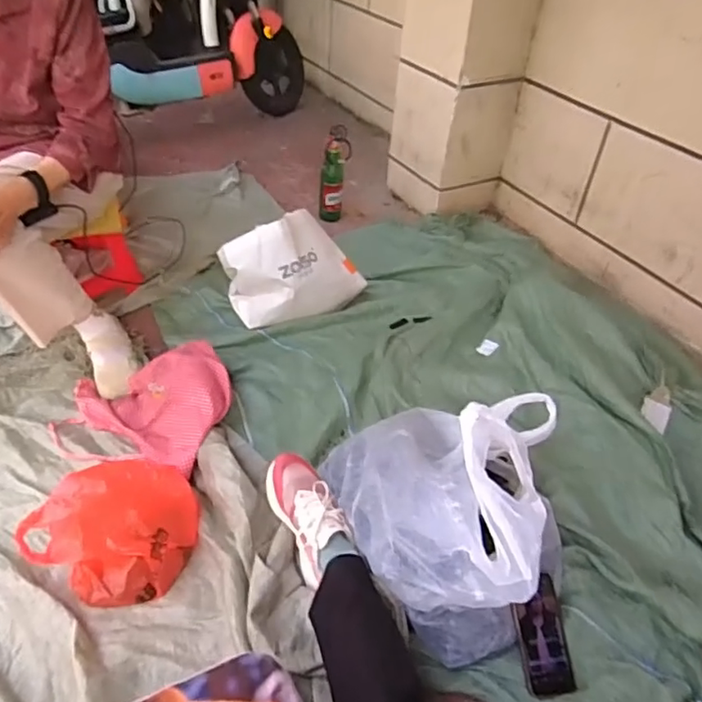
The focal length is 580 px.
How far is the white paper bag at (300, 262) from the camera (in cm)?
137.0
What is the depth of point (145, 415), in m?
1.10
